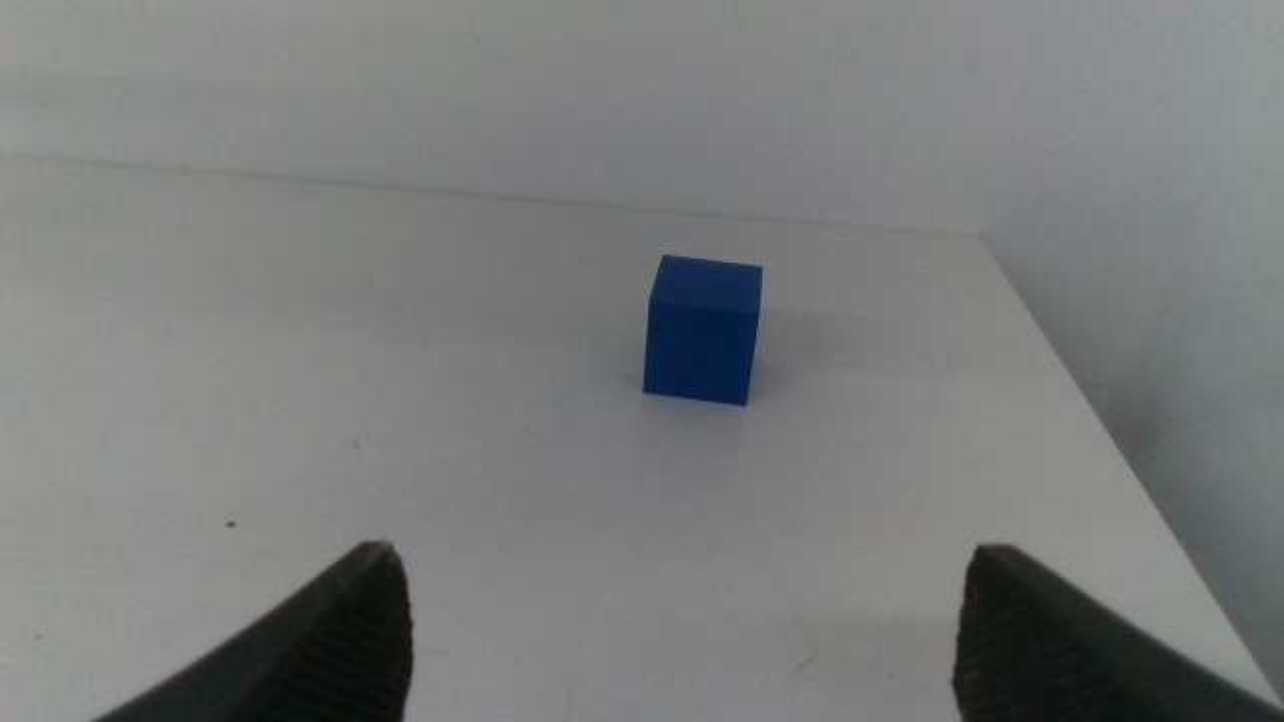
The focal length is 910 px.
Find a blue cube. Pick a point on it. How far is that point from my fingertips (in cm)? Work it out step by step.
Where the fingertips would meet: at (692, 600), depth ≈ 11.9 cm
Blue cube: at (705, 329), depth ≈ 42.1 cm
Ahead = object depth - fingertip depth = 42.1 - 11.9 = 30.2 cm
Right of the fingertips ≈ 2.3 cm
Down from the fingertips ≈ -4.5 cm
Total distance = √(ahead² + right² + down²) = √(30.2² + 2.3² + (-4.5)²) = 30.6 cm
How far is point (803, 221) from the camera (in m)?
0.650
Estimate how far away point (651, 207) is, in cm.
65.1
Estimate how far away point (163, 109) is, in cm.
63.4
